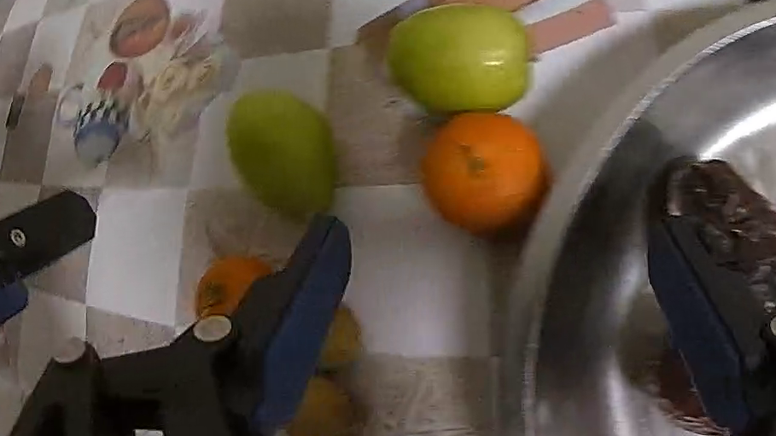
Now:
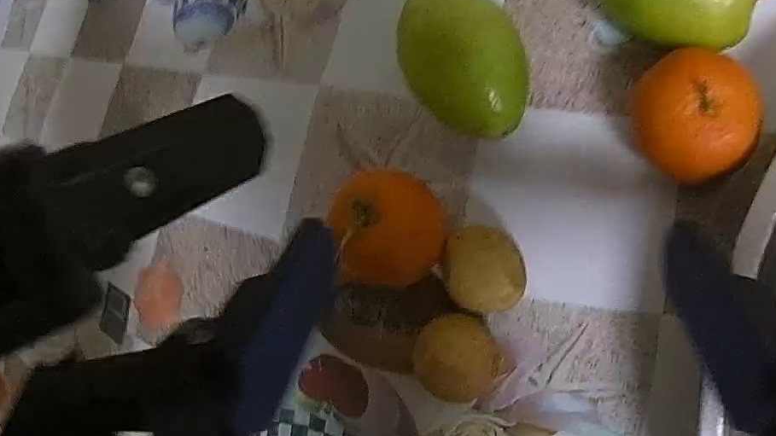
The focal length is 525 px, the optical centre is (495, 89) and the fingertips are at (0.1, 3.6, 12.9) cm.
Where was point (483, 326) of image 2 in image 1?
[331, 381]
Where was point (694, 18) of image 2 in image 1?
[467, 85]
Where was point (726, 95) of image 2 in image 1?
[495, 153]
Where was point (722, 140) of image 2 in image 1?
[498, 195]
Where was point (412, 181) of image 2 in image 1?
[260, 262]
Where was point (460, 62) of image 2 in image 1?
[270, 160]
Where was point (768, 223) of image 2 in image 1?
[544, 270]
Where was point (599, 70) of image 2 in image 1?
[410, 143]
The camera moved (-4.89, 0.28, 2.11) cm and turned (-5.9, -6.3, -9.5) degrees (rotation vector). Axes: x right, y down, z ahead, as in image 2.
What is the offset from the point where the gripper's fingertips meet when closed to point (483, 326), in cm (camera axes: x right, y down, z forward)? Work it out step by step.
Match in image 1: (331, 381)
Lens distortion: too large to triangulate
Depth by eye ≈ 14.5 cm
Right of the camera ≈ -0.4 cm
Down from the camera ≈ 7.1 cm
Offset = (right, down, depth) - fingertips = (-0.4, 7.1, 14.5) - (0.1, 3.6, 12.9) = (-0.5, 3.5, 1.6) cm
Is that point where the fingertips would close? no
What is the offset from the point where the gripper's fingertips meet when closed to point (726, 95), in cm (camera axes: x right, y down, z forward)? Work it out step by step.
Match in image 1: (495, 153)
Lens distortion: too large to triangulate
Depth by eye ≈ 13.5 cm
Right of the camera ≈ 6.4 cm
Down from the camera ≈ 0.2 cm
Offset = (right, down, depth) - fingertips = (6.4, 0.2, 13.5) - (0.1, 3.6, 12.9) = (6.3, -3.4, 0.6) cm
Is that point where the fingertips would close? no
